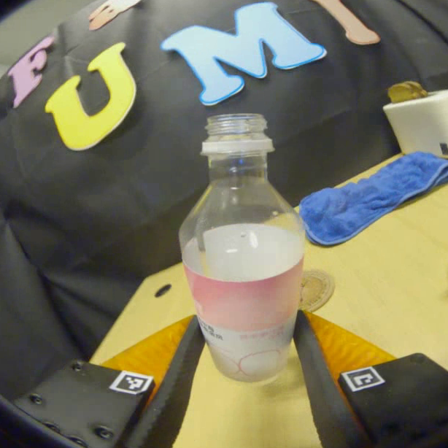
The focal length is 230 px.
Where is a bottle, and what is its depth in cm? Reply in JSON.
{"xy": [242, 235], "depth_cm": 9.5}
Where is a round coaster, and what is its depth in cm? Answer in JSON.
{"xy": [317, 279], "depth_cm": 32.8}
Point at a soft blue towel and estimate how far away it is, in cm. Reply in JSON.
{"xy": [339, 211], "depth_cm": 43.6}
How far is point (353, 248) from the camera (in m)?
0.353
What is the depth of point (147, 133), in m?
0.548
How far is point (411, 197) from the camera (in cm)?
37.6
